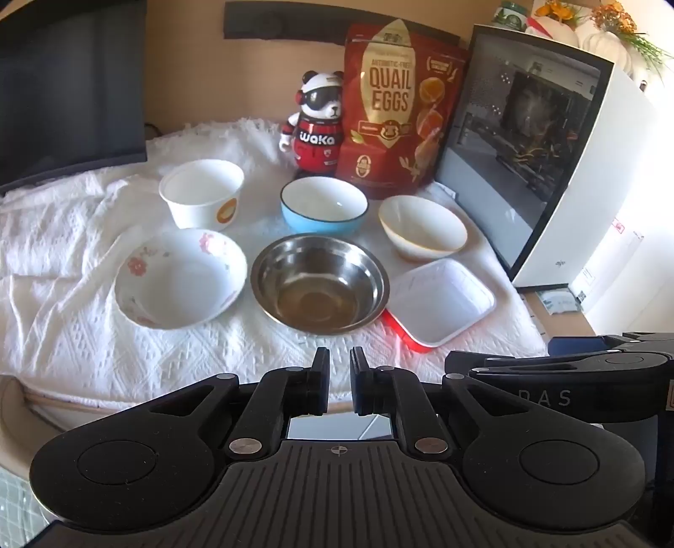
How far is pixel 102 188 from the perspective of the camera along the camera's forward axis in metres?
0.455

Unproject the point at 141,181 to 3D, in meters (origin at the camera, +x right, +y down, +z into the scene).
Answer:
(-0.374, -0.181, 0.495)

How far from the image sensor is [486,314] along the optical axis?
0.422 metres

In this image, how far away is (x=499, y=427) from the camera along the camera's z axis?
0.199 feet

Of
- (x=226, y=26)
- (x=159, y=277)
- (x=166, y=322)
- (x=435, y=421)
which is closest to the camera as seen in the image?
(x=435, y=421)

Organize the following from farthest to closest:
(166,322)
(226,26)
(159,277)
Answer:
(226,26) > (159,277) > (166,322)

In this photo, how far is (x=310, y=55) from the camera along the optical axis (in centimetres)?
53.1

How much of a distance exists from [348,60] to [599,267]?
61.2cm

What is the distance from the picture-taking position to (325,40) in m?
0.500

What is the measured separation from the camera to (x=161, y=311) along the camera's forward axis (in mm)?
363

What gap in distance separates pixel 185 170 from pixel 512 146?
597mm

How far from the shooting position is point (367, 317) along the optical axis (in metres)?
0.351

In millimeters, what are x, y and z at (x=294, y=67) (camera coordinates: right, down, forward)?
(-91, -436, 546)

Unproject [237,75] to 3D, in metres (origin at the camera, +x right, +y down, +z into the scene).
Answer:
(-0.208, -0.419, 0.535)

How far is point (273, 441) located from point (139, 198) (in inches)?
22.80

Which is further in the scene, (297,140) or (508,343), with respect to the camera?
(297,140)

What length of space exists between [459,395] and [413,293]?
0.393m

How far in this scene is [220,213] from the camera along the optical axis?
0.464 metres

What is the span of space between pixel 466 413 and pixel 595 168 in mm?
467

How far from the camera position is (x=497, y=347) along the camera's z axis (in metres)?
0.411

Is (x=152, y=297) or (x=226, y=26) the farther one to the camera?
(x=226, y=26)

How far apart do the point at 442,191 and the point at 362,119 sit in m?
0.253

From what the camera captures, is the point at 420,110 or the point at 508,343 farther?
the point at 420,110
